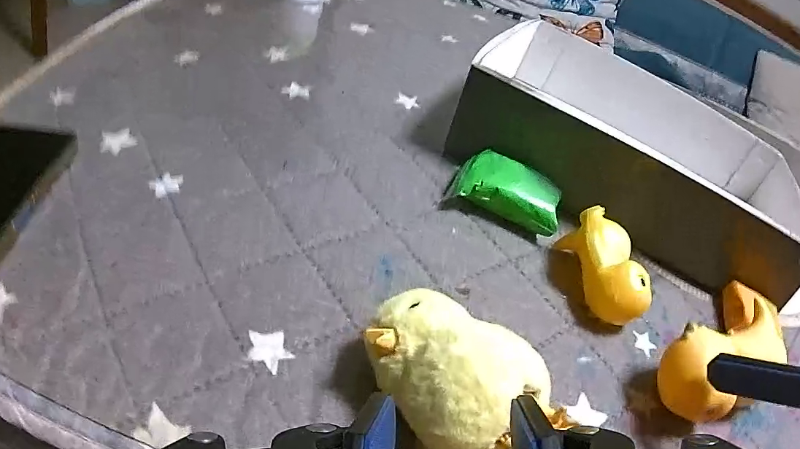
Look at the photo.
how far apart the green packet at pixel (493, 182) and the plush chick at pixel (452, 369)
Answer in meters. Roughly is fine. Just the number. 0.17
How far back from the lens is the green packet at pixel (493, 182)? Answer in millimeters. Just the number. 327
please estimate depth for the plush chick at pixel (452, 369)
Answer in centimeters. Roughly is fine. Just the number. 19
